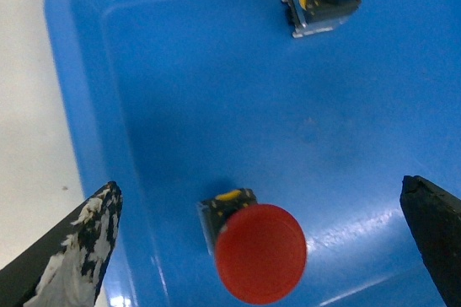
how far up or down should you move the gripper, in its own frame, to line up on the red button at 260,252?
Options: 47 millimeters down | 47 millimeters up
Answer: 47 millimeters down
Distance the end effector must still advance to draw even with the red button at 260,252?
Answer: 15 millimeters
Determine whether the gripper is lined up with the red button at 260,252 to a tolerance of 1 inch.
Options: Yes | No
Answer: No
